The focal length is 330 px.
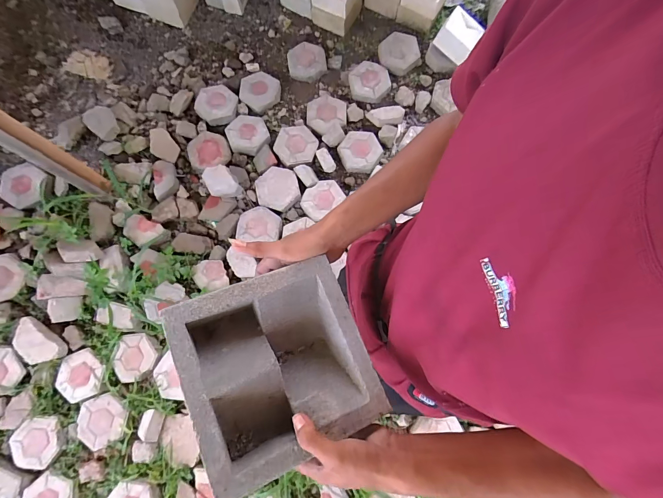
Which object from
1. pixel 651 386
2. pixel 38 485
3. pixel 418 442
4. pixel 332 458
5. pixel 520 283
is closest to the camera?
pixel 651 386

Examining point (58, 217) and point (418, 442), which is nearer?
point (418, 442)

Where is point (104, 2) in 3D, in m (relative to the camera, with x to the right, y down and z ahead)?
(-1.175, -1.275, 1.720)

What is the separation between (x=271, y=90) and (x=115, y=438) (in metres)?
1.749

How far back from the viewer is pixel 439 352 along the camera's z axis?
0.325 meters

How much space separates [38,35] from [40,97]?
0.370m

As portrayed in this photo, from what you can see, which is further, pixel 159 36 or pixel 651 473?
pixel 159 36

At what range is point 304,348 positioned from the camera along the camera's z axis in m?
0.438

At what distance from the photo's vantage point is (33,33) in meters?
1.708

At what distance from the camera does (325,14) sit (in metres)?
1.767

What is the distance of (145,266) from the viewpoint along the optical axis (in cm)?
141.6

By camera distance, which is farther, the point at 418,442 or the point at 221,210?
the point at 221,210

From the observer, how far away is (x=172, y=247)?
150.0 cm

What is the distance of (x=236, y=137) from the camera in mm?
1643

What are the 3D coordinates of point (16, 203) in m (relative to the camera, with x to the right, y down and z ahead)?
(-1.415, -0.206, 1.493)

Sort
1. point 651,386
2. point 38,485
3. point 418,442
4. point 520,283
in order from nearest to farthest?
point 651,386
point 520,283
point 418,442
point 38,485

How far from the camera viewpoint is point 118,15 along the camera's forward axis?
5.664 feet

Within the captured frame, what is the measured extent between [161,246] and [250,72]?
3.262 feet

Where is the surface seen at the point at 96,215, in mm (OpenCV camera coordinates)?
(-1072, -153, 1516)

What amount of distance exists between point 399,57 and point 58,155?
1664 mm

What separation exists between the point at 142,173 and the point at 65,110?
512 mm

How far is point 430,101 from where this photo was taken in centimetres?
174.1

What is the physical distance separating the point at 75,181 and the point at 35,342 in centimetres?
69.9
